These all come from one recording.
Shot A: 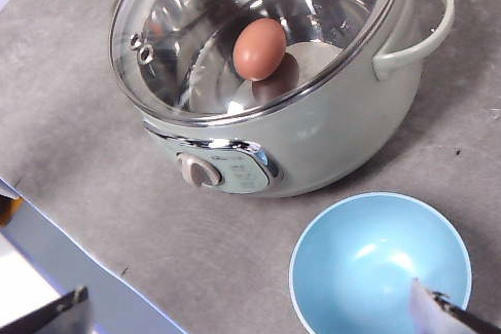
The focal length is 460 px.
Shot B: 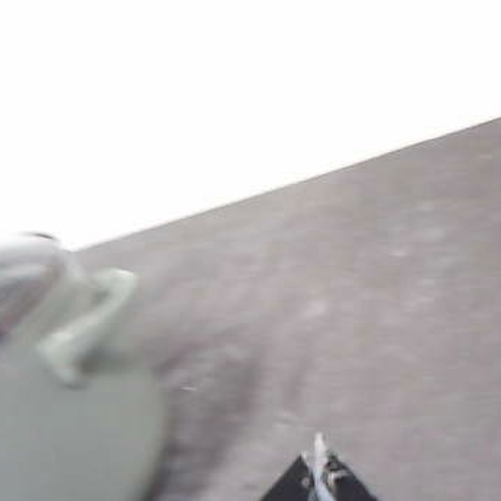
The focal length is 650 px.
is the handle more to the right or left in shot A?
right
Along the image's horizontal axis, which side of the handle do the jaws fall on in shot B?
right
